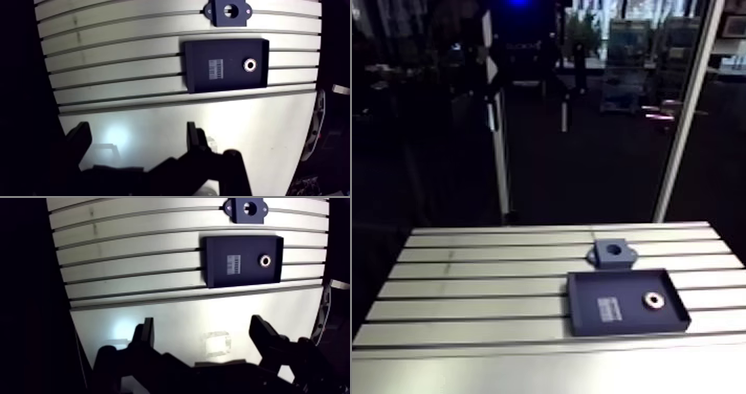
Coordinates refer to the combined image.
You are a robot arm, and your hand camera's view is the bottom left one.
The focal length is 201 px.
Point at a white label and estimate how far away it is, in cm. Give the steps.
Pixel: (234, 265)
Opposite edges: (233, 254), (233, 274)
Size in the image = 274 − 254 = 20 px
Real size ≈ 5.0 cm
Depth = focal length × real size ÷ size in the image = 201 × 5.0 ÷ 20 = 50.2 cm
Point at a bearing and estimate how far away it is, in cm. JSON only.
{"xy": [264, 261], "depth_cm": 47.9}
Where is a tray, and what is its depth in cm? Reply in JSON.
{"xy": [218, 249], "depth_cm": 46.9}
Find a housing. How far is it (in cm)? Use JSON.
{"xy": [249, 208], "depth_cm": 42.9}
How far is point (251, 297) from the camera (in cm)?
52.3
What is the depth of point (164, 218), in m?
0.439
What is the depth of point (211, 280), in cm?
47.6
